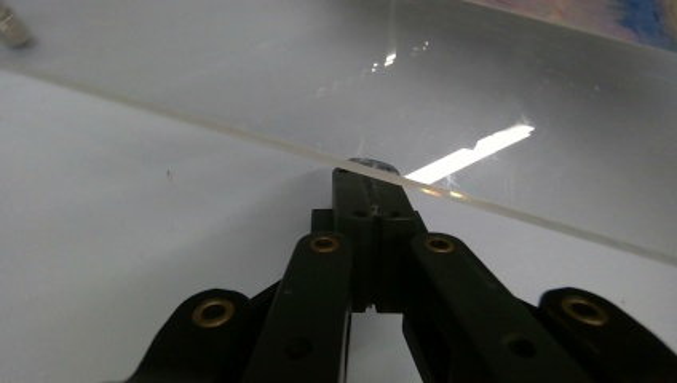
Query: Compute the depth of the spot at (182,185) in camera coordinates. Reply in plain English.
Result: The distance from the camera to the spot at (182,185) is 103 millimetres.
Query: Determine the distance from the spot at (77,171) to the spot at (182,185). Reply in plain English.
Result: Taking depth into account, the spot at (77,171) and the spot at (182,185) are 28 millimetres apart.
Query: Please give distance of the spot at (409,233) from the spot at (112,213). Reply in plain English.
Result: The real-world distance between the spot at (409,233) and the spot at (112,213) is approximately 81 millimetres.
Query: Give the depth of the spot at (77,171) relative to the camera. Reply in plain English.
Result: Looking through the camera, the spot at (77,171) is about 97 millimetres away.
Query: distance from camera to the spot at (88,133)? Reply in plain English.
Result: The distance from the camera to the spot at (88,133) is 101 millimetres.
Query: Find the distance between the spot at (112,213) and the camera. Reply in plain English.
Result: The depth of the spot at (112,213) is 96 millimetres.
